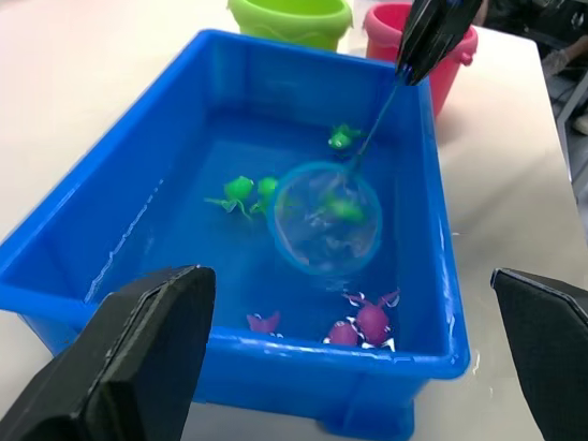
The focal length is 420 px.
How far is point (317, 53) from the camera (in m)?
0.343
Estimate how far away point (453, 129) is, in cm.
45.9
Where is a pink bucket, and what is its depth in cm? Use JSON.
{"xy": [380, 47], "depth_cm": 38.5}
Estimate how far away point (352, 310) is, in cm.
24.7
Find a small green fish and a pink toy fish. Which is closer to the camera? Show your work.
Small green fish: at (341, 138), depth: about 35.9 cm
Pink toy fish: at (261, 322), depth: about 23.3 cm
Comparison: 23.3 < 35.9
Closer: pink toy fish
